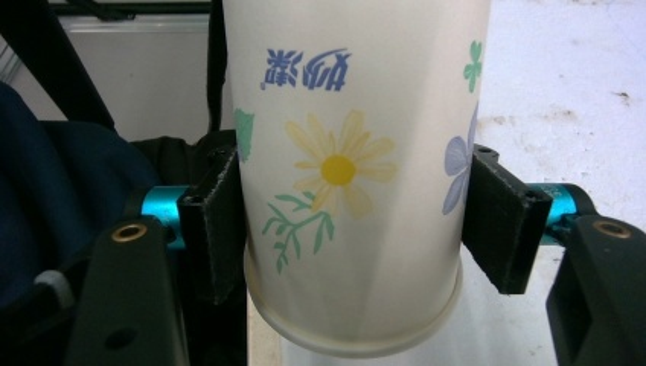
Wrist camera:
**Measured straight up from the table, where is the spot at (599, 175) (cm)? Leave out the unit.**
0.0

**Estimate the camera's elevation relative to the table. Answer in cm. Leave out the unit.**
17.6

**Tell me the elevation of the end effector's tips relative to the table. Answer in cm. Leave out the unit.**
7.5

